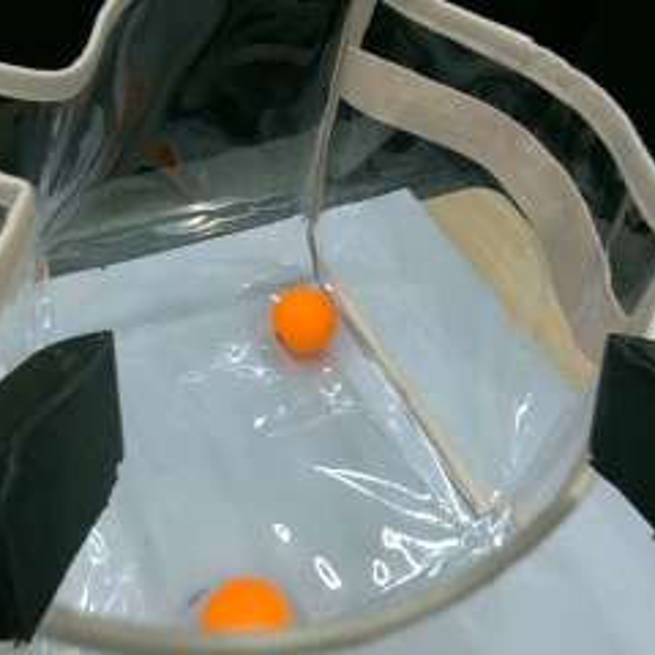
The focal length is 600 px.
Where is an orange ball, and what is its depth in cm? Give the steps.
Pixel: (301, 312)
Edge pixels: (281, 296), (326, 341)
Apparent size = sqrt((326 - 281)^2 + (341 - 296)^2) = 64 px
Actual size: about 3.9 cm
Distance from the camera = focal length * actual size / apparent size = 600 * 3.9 / 64 = 36.6 cm
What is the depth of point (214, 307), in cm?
39.1
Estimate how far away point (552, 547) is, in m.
0.315
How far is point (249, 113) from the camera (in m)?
0.304
